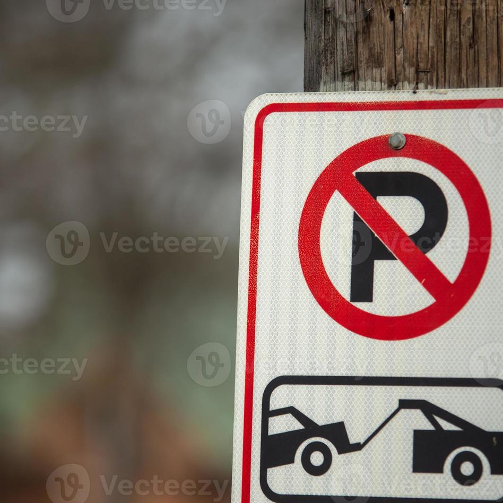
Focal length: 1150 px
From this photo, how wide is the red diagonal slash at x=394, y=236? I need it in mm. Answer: 21
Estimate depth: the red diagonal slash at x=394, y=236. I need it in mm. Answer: 1100
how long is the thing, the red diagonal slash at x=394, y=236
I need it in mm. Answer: 156
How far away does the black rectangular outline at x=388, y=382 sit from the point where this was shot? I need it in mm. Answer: 1081
